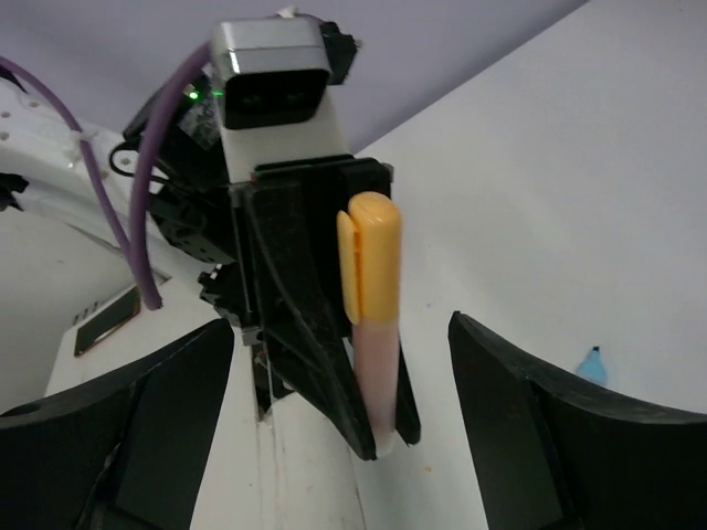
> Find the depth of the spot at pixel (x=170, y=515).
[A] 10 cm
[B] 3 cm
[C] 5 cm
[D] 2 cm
[A]
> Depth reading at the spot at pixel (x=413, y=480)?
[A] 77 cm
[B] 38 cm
[B]
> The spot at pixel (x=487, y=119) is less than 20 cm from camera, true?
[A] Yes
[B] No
[B]
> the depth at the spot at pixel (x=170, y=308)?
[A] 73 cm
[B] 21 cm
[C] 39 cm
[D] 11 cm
[A]
